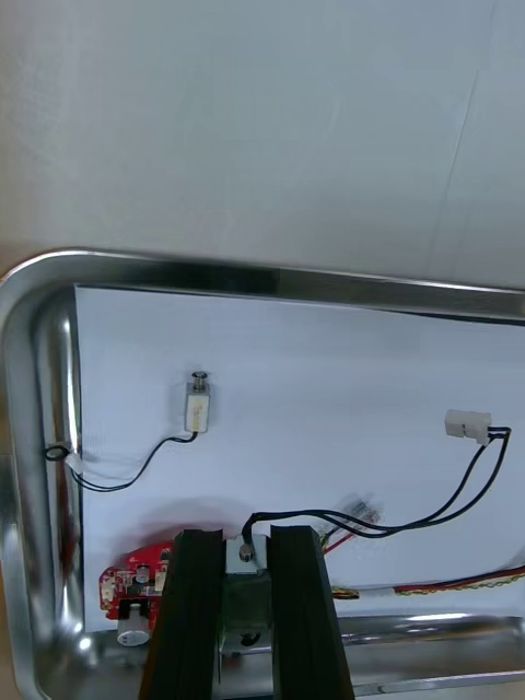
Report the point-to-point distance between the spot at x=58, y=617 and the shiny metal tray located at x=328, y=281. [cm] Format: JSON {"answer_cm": 22.4}
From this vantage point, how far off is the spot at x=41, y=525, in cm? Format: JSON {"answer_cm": 19.5}
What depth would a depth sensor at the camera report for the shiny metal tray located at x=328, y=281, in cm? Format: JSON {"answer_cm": 16.0}
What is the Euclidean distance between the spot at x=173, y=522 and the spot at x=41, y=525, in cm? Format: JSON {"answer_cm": 6.4}
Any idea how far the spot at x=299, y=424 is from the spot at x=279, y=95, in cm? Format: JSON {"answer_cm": 14.6}
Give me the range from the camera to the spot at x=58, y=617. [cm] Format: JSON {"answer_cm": 22.6}
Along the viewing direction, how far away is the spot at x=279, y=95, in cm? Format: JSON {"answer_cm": 16.3}
